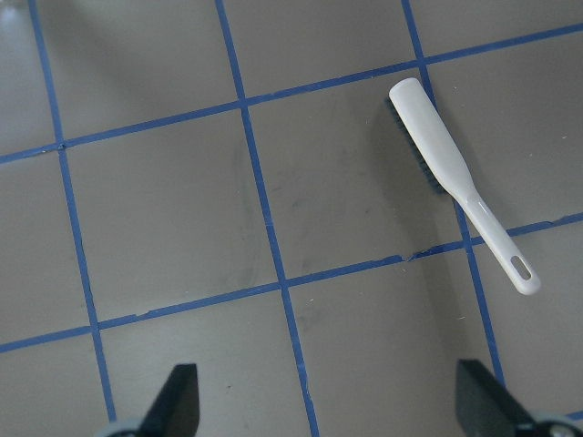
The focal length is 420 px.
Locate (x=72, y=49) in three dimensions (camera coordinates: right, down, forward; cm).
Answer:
(-28.5, -22.1, 54.6)

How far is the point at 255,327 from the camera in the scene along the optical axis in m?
0.53

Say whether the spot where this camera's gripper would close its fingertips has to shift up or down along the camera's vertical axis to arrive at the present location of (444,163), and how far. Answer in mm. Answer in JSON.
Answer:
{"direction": "up", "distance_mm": 122}

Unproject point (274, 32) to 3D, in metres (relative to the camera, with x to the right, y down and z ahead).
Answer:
(-0.023, -0.240, 0.541)

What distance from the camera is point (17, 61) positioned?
1.794ft

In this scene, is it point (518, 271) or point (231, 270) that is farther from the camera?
point (231, 270)

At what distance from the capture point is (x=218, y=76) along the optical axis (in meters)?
0.54

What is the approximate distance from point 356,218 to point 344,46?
22.0cm

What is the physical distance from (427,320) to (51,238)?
484mm

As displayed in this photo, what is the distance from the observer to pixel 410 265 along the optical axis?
52.7cm

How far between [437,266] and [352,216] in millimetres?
123

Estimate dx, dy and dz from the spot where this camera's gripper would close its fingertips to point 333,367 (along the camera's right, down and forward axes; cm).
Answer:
(3.9, 12.5, 36.3)

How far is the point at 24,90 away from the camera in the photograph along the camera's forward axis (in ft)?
1.79

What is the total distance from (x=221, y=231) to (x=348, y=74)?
0.26 meters

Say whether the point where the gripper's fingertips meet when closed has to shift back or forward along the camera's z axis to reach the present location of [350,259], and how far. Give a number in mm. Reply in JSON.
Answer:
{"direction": "forward", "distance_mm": 368}

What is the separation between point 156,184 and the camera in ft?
1.76

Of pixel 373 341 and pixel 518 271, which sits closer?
pixel 518 271

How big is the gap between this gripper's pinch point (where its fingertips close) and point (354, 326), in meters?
0.38

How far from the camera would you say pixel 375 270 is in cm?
52.7

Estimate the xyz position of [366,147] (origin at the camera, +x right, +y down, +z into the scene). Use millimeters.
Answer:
(93, -92, 533)

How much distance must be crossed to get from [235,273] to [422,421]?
293 millimetres

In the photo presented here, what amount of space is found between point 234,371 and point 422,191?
12.78 inches

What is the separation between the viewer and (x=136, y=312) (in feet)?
1.74

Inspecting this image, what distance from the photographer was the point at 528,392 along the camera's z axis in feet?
1.69
